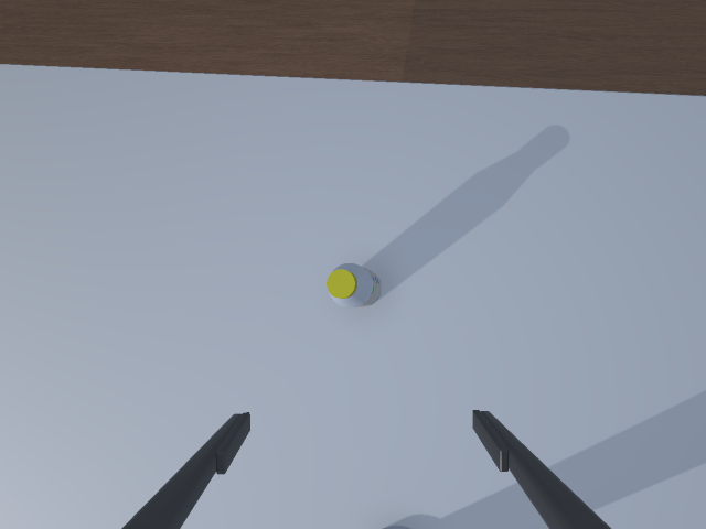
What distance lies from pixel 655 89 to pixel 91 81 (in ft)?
5.328

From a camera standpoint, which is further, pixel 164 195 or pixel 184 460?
pixel 164 195

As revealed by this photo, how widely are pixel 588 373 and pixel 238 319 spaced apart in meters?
0.453

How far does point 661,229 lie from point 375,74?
1316mm

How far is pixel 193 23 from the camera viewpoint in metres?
1.749

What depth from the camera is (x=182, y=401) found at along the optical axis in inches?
22.76

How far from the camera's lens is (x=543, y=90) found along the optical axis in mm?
516

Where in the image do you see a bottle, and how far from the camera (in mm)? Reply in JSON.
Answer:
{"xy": [353, 285], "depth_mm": 410}

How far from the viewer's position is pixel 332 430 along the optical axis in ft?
1.741

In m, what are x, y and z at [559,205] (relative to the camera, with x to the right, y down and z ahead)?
(0.256, -0.073, 0.499)

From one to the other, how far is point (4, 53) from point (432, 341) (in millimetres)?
2556

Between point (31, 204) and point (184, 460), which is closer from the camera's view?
point (184, 460)

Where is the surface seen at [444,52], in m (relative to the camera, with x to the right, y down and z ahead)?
(0.341, -0.795, 1.510)

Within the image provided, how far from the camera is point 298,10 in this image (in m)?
1.651

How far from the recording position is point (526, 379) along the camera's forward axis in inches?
19.23

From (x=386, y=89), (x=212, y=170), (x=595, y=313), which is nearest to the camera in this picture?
(x=595, y=313)

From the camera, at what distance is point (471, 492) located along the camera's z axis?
489 millimetres

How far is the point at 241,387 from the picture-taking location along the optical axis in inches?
22.13
